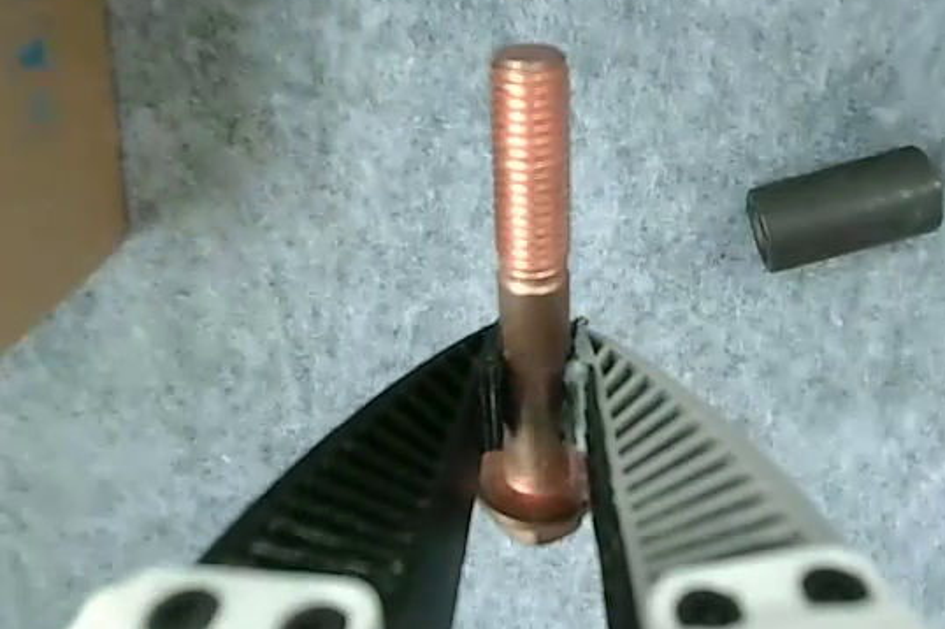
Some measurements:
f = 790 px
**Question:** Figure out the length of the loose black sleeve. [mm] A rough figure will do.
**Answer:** 36

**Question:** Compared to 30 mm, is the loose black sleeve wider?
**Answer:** No

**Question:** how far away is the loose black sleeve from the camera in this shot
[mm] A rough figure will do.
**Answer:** 154

